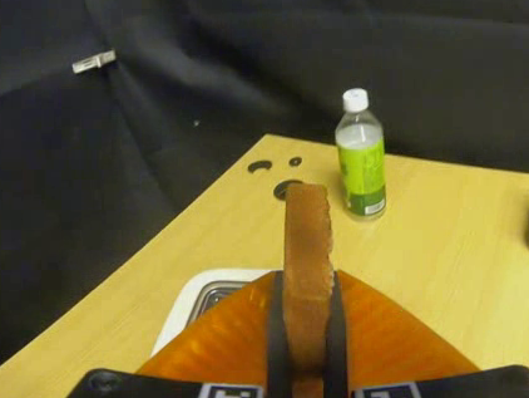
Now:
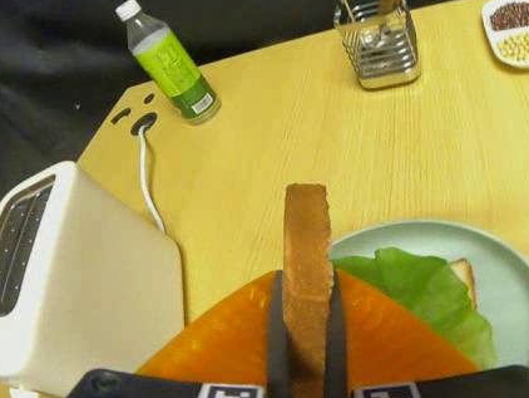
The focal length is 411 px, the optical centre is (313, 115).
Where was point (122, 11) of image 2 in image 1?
[349, 98]
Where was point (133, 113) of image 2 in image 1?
[275, 170]
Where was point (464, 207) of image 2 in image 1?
out of view
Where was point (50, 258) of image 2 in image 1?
out of view
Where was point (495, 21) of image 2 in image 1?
out of view
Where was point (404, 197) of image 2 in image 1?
out of view
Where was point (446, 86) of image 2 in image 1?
out of view
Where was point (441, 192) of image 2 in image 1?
out of view
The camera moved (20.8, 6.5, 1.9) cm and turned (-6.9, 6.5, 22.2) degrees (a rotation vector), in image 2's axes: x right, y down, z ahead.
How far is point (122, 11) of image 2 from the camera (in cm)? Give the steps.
In image 1: (349, 98)
Lens distortion: too large to triangulate
Depth ≈ 47.8 cm
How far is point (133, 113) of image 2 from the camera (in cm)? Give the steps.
In image 1: (275, 170)
Lens distortion: too large to triangulate
Depth ≈ 66.2 cm
